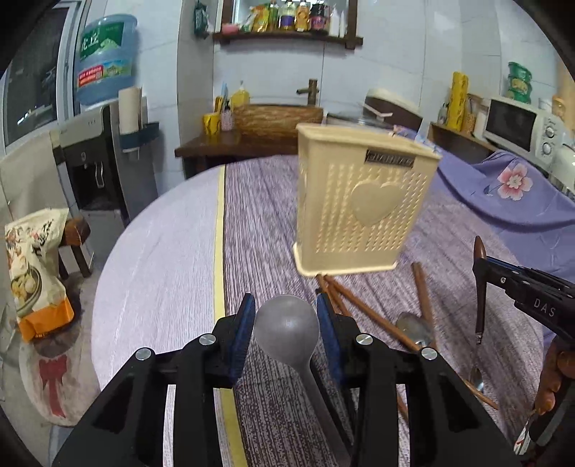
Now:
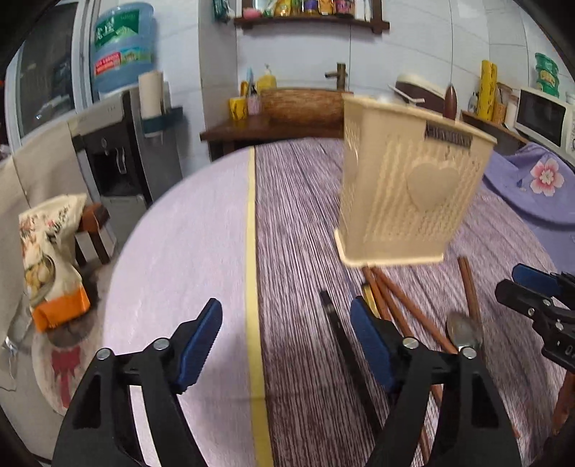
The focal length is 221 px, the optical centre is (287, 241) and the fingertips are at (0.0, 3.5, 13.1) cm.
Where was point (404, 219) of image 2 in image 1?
[352, 233]
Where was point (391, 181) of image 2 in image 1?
[336, 200]
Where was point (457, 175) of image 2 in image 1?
[401, 192]
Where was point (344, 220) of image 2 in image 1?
[299, 235]
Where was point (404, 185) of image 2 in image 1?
[349, 203]
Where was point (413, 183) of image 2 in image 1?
[357, 201]
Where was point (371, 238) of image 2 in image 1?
[323, 251]
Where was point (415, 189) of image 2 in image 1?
[359, 206]
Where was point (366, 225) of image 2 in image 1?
[317, 240]
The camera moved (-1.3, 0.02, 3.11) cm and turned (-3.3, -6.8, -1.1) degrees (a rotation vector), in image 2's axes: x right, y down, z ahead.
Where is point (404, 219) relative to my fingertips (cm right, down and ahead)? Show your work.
Match in image 1: (352, 233)
Lens distortion: too large to triangulate
Depth by eye ≈ 17.5 cm
Right of the camera ≈ 10.3 cm
Down from the camera ≈ -2.0 cm
From the fingertips = (right, down, depth) - fingertips = (10.3, -2.0, 17.5) - (0.0, 3.5, 13.1) = (10.3, -5.5, 4.4) cm
Is that point where the fingertips would close? no
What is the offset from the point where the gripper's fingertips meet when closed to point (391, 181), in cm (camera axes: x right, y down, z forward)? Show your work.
Match in image 1: (336, 200)
Lens distortion: too large to triangulate
Depth by eye ≈ 14.9 cm
Right of the camera ≈ 7.8 cm
Down from the camera ≈ -4.5 cm
From the fingertips = (right, down, depth) - fingertips = (7.8, -4.5, 14.9) - (0.0, 3.5, 13.1) = (7.8, -8.0, 1.8) cm
Is that point where the fingertips would close? no
